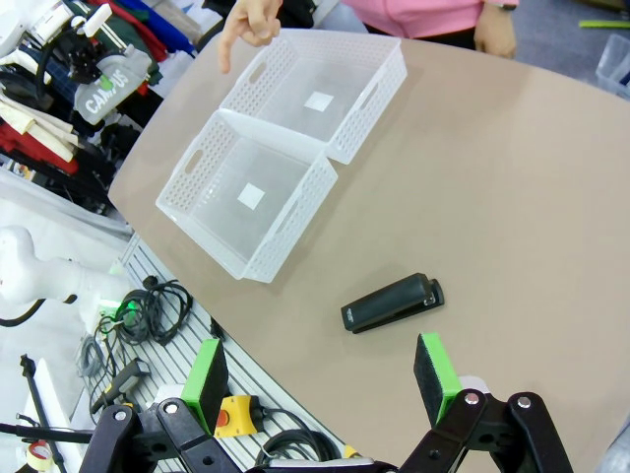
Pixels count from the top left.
Does the camera see the stapler located at x=392, y=303 at a greater distance than pixel x=84, y=95?
1: Yes
2: No
2
Does the camera see pixel x=87, y=173 at a greater distance than pixel x=573, y=345?
1: No
2: Yes
2
Does the camera see pixel x=555, y=332 at a greater distance than pixel x=421, y=267?
1: Yes
2: No
2
